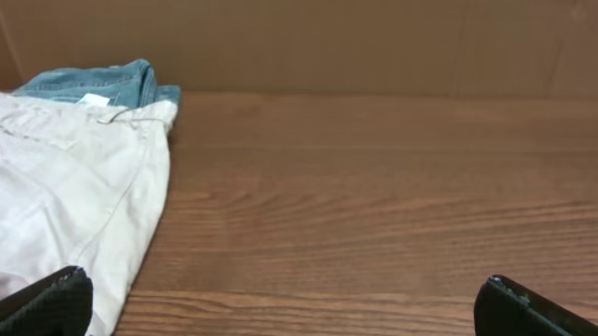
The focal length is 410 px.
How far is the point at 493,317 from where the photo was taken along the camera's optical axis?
92mm

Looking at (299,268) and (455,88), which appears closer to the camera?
(299,268)

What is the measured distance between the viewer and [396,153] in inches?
18.68

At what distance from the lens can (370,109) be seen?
0.57 metres

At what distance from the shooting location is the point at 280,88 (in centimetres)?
61.4

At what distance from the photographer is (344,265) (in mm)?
330

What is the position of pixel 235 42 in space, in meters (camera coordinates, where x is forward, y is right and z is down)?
(0.576, -0.093, -0.182)

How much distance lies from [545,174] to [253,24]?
16.03 inches

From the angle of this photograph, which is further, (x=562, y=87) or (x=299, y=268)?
(x=562, y=87)

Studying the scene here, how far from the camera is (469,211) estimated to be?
1.278 ft

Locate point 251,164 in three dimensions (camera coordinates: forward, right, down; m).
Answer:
(0.448, -0.053, -0.004)

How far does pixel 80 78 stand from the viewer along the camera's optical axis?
53.6 cm

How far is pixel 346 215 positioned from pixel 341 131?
0.16 m

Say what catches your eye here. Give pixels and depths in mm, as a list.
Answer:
- brown cardboard wall (297, 8): 547 mm

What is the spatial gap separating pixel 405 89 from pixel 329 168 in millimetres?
240

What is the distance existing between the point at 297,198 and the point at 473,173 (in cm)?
19.4

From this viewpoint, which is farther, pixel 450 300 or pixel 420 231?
pixel 420 231

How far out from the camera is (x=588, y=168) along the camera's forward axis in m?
0.45
